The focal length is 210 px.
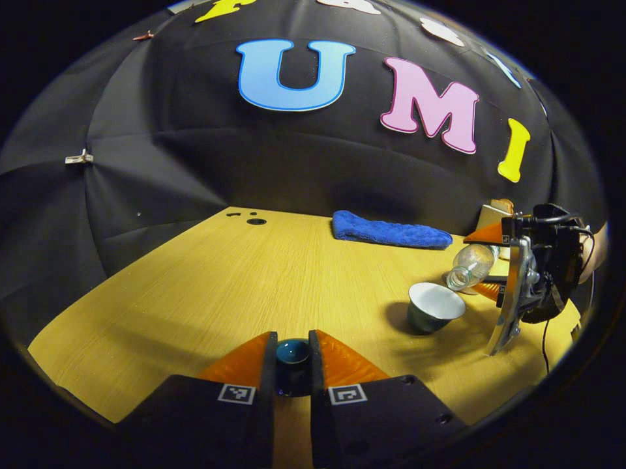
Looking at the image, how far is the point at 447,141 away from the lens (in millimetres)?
482

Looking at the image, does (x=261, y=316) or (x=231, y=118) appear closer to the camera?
(x=261, y=316)

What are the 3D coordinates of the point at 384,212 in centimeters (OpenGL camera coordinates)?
(23.3, 8.0, -64.3)

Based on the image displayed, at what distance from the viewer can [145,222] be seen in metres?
0.522

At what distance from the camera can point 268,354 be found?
3.88 inches

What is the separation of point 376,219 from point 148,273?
63.4 cm

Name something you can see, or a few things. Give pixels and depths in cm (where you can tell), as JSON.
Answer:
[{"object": "dark blue teacup lid", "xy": [291, 352], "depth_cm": 10.9}, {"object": "pale box", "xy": [490, 218]}, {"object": "wooden table", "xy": [235, 286], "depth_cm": 25.9}, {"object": "folded blue towel", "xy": [388, 230], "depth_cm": 57.2}, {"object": "clear water bottle", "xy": [467, 266]}, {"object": "open teacup", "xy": [435, 307], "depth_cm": 21.6}]

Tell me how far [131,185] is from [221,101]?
1.358 feet

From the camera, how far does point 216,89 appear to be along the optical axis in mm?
409

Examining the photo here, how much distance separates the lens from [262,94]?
428 millimetres

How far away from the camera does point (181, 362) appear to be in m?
0.121

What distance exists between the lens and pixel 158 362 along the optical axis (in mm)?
110

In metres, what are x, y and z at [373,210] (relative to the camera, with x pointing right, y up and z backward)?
(0.196, 0.086, -0.640)

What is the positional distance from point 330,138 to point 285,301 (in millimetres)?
491

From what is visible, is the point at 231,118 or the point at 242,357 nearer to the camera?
the point at 242,357

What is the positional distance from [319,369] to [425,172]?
65.8 cm

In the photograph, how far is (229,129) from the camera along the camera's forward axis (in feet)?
1.618
